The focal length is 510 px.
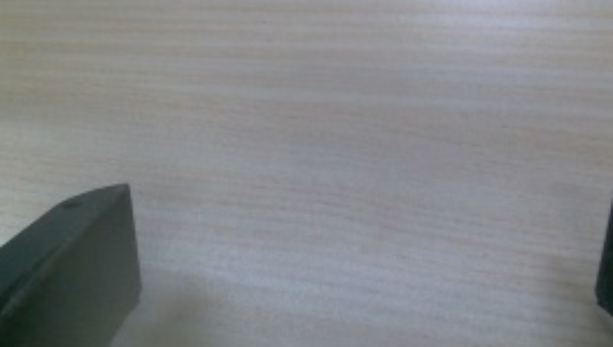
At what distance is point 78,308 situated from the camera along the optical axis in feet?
0.235

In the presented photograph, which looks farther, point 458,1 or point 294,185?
point 458,1

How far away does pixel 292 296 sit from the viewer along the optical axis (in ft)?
0.361

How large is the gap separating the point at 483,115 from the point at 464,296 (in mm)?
48

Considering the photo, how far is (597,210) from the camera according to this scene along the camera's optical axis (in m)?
0.115

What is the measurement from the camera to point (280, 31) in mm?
148

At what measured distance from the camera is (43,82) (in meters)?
0.144

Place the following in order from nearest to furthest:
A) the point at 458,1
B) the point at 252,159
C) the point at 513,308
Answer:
the point at 513,308
the point at 252,159
the point at 458,1

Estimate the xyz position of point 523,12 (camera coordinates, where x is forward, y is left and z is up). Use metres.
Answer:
(0.146, -0.064, 0.047)

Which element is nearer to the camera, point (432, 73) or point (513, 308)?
point (513, 308)

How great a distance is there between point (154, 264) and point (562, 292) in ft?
0.294

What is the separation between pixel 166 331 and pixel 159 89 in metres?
0.066

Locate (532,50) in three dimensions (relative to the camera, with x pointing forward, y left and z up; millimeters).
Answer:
(139, -63, 34)

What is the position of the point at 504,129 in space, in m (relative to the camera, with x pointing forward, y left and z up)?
(0.127, -0.050, 0.011)

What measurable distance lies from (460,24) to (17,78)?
0.418ft

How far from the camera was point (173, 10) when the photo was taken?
154 mm

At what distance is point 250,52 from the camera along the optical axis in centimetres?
14.4

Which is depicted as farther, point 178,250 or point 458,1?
point 458,1

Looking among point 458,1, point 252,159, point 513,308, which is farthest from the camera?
point 458,1

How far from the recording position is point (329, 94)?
13.6 centimetres

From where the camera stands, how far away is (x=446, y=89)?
0.440ft

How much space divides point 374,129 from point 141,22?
7.9 cm

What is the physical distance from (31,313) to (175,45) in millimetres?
101
